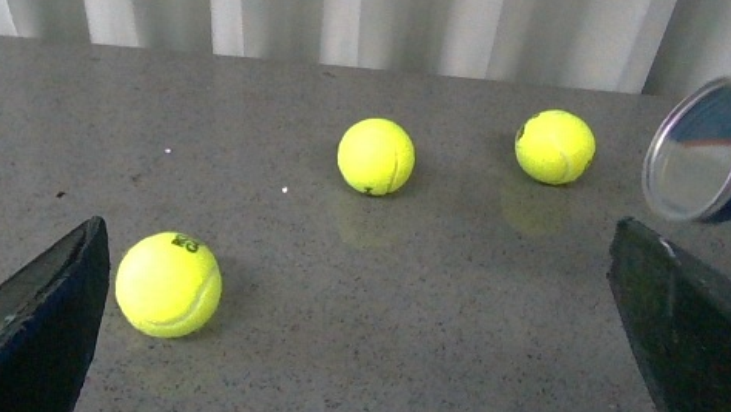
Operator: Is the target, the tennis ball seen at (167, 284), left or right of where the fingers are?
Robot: Left
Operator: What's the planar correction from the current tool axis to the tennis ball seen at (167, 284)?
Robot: Left by 3.6 in, down by 8.4 in
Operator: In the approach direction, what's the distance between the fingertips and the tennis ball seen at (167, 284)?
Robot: 8.0 in
